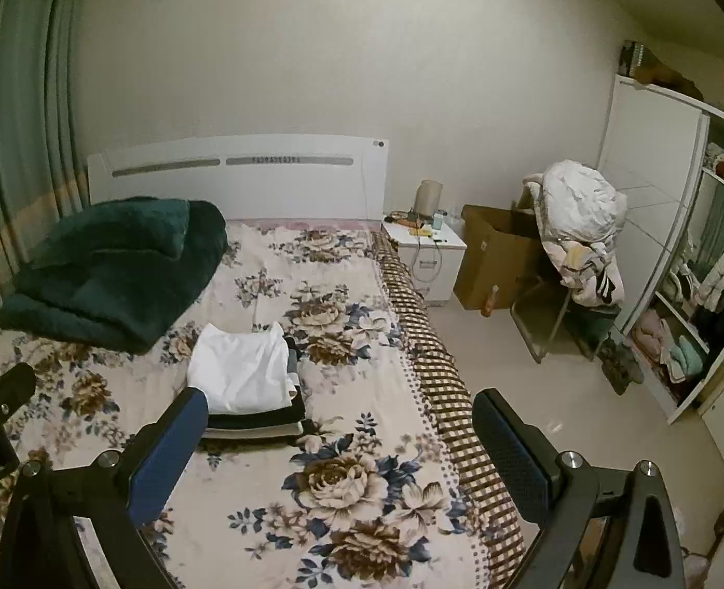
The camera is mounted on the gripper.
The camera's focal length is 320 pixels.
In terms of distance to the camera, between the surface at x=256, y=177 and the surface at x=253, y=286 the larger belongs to the surface at x=256, y=177.
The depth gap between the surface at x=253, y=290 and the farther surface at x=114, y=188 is 0.250 m.
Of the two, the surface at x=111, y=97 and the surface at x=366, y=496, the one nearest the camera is the surface at x=366, y=496.
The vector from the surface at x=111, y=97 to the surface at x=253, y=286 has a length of 1.455 m.
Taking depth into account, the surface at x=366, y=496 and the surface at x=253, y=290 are 0.816 m apart.
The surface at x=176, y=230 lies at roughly 1.067 m from the camera.
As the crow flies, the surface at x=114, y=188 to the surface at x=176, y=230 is 0.872 m.
